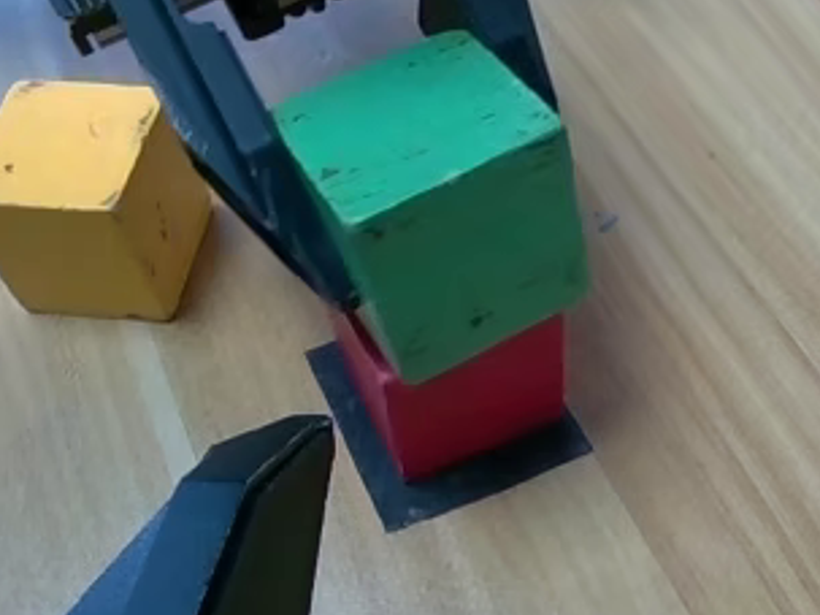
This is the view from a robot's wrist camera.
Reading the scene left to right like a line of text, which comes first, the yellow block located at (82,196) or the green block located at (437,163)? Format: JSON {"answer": "the yellow block"}
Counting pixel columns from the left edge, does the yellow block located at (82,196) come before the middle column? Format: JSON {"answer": "yes"}
